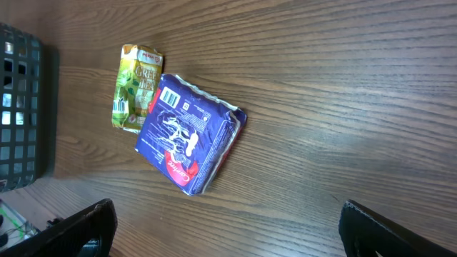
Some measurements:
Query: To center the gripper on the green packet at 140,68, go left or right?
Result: left
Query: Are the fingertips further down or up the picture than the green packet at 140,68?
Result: down
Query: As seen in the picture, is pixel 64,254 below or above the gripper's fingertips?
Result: below
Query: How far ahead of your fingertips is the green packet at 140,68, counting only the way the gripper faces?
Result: 29.4 centimeters
